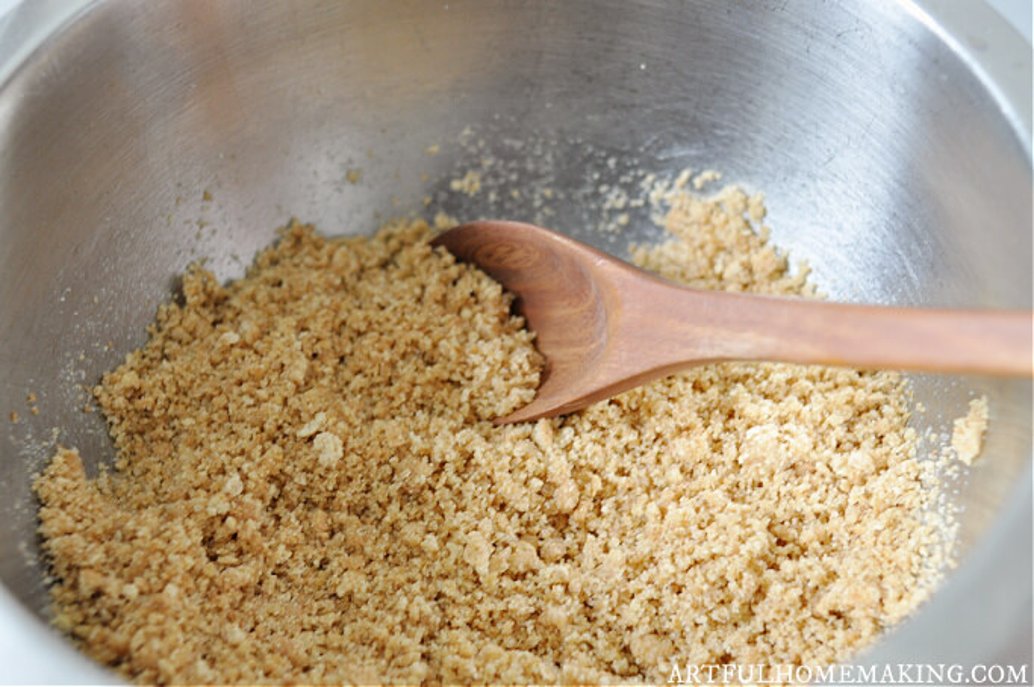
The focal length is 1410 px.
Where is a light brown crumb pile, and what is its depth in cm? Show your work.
Pixel: (971, 432)
Endpoints: (962, 460), (981, 397)
Span in pixels = √((981 − 962)² + (460 − 397)²) = 66 px
True span ≈ 1.5 cm
Depth = focal length × true span / span in pixels = 1410 × 1.5 / 66 = 32.0 cm
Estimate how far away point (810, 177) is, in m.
0.377
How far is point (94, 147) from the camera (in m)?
0.339
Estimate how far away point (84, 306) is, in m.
0.342
